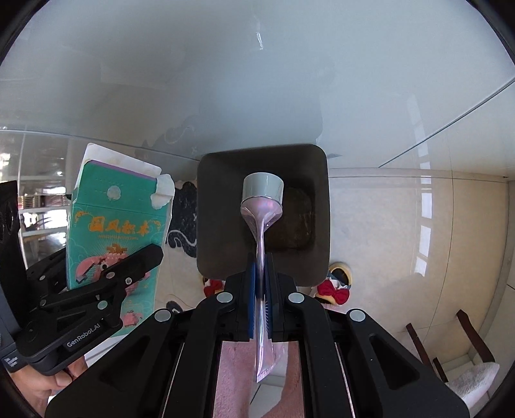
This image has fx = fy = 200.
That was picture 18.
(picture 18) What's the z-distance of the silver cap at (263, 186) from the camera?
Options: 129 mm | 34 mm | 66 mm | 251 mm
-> 129 mm
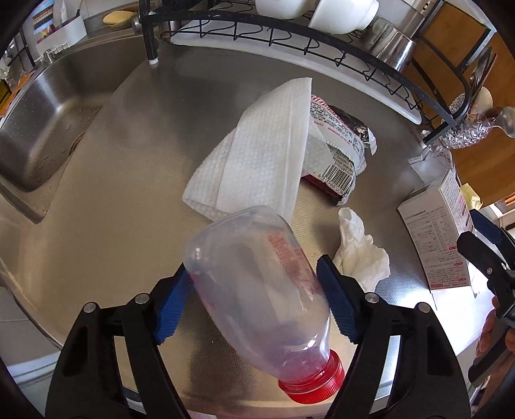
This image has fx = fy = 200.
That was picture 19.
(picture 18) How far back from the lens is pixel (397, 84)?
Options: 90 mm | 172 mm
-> 90 mm
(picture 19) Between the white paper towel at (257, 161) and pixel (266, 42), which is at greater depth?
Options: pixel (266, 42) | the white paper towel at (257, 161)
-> pixel (266, 42)
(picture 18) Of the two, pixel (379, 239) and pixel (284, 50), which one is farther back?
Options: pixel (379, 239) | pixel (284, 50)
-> pixel (379, 239)
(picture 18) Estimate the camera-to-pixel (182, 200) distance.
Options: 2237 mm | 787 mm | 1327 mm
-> 787 mm
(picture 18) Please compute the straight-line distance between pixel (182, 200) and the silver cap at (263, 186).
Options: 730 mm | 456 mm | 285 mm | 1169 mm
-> 730 mm
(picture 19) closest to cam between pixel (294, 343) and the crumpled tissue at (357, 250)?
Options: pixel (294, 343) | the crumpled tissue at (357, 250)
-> pixel (294, 343)
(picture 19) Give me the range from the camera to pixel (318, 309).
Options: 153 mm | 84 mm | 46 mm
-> 84 mm
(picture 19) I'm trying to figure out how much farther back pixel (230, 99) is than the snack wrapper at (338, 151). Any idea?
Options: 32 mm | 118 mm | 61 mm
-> 32 mm
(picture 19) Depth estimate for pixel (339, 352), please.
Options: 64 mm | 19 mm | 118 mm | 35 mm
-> 118 mm
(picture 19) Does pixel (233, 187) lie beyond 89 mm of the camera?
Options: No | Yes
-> Yes
